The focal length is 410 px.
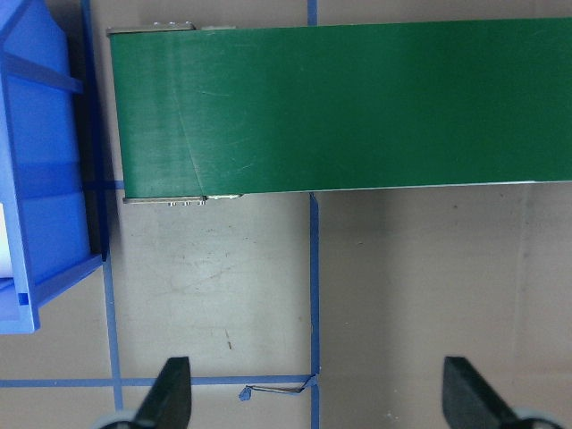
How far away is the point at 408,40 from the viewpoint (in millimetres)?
379

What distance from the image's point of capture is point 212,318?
49.0 cm

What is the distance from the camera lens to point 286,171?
0.40 metres

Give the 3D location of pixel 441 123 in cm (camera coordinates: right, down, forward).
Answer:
(14.4, -8.7, 39.1)

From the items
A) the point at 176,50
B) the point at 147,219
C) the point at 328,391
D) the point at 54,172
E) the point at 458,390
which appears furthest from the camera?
the point at 328,391

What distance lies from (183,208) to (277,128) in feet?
0.50

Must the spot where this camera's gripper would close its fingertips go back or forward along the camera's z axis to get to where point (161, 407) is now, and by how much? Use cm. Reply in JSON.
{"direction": "back", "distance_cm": 4.8}

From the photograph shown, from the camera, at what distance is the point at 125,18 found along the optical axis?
0.44 metres

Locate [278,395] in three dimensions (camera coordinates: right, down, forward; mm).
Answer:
(-12, 218, 504)

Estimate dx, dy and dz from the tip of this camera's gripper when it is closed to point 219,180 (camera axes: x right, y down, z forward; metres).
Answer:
(-0.078, -0.091, 0.235)

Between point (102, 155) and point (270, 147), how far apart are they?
7.91 inches

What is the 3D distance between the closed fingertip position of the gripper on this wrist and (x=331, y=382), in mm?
373

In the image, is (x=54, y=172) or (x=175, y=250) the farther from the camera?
(x=175, y=250)

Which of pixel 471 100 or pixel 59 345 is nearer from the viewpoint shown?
pixel 471 100

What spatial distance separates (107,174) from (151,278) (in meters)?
0.13

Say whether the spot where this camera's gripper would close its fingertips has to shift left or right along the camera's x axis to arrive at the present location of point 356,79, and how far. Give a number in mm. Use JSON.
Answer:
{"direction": "right", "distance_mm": 50}

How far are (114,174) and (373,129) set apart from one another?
285 mm

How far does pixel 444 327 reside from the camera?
1.617ft

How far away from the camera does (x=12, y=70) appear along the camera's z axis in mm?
329

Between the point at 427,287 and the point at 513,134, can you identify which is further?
the point at 427,287

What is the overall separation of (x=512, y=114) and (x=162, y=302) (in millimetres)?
421

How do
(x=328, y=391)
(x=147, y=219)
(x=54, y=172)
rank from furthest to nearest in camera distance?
(x=328, y=391) > (x=147, y=219) > (x=54, y=172)

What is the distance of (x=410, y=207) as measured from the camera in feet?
1.54

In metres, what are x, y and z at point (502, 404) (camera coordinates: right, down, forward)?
(0.058, 0.051, 0.112)

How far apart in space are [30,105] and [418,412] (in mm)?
534

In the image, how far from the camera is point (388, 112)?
38.9 cm

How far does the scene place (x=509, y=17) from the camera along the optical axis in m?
0.44
